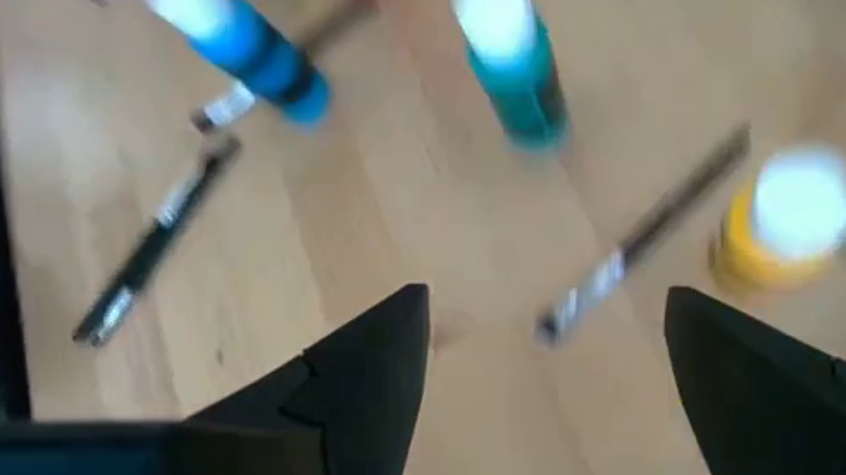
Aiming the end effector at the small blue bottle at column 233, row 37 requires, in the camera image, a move up.
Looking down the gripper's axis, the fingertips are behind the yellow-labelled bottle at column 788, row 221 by 5.1 centimeters.
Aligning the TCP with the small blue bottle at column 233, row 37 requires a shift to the left.
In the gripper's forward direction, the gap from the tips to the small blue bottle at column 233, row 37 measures 17.1 centimeters.
